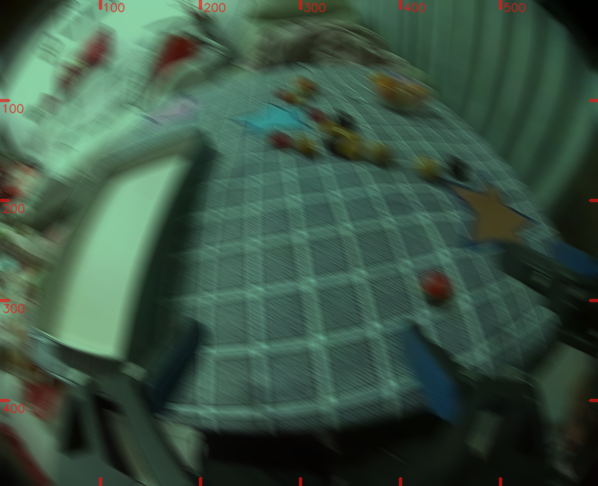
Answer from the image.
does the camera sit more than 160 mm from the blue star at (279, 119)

yes

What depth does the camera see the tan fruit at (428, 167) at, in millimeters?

about 208 mm

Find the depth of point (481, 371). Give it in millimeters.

about 112 mm

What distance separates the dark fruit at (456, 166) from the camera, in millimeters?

about 212 mm

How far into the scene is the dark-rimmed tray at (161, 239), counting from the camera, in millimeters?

about 169 mm

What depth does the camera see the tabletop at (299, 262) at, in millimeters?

about 177 mm

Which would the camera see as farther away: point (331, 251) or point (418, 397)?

point (331, 251)

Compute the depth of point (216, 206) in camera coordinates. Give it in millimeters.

about 215 mm

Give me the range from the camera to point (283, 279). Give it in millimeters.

about 170 mm

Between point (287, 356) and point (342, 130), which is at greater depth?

point (342, 130)

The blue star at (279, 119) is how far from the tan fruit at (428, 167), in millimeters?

about 237 mm

